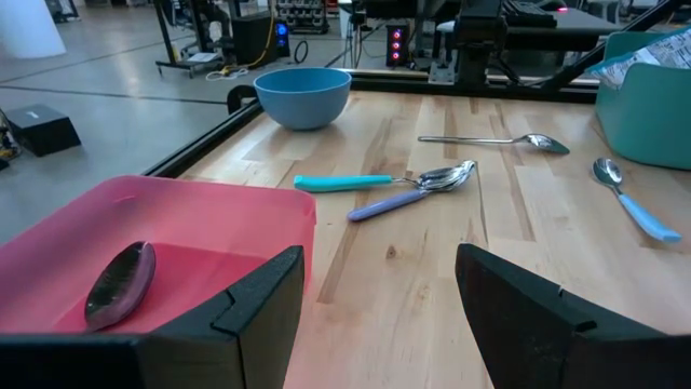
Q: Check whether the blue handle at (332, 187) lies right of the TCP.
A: no
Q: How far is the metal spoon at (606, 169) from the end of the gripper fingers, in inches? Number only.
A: 16.4
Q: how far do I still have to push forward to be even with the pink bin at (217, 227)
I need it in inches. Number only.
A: 7.0
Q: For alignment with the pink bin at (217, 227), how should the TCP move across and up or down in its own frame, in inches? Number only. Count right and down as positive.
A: -4.9, 2.8
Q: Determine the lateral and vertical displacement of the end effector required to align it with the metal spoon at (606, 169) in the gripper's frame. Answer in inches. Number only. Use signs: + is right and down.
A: 11.4, 2.0
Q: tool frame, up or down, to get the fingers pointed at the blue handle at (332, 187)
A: down
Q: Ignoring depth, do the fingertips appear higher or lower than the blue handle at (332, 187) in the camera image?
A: lower
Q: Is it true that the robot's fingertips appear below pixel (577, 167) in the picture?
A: yes
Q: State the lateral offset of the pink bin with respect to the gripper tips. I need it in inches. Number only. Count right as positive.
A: -4.9
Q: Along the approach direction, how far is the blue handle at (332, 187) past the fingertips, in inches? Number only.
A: 10.9
